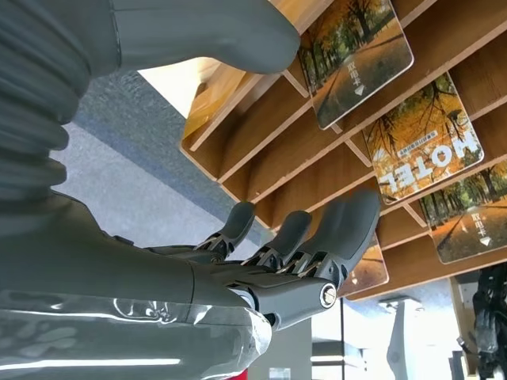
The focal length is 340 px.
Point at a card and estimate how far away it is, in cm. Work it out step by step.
Location: (422, 142)
Edge pixels: (372, 162), (466, 116)
Apparent size = sqrt((466 - 372)^2 + (162 - 116)^2) = 105 px
Physical size ≈ 4.6 cm
Depth = focal length * physical size / apparent size = 340 * 4.6 / 105 = 14.9 cm
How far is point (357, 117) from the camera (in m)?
0.15
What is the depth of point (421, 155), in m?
0.14
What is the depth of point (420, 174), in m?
0.14
